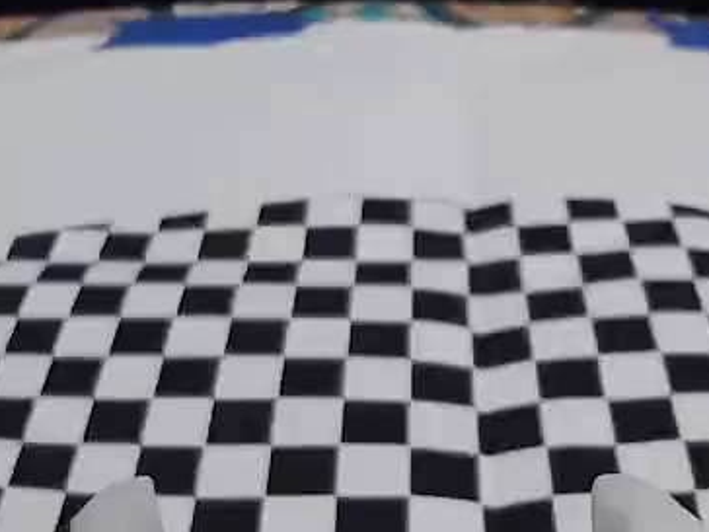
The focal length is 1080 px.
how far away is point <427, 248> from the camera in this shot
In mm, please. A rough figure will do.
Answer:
It's 395 mm away.
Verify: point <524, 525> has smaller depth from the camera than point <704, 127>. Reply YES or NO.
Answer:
YES
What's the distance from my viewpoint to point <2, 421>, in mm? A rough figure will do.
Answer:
Around 317 mm.
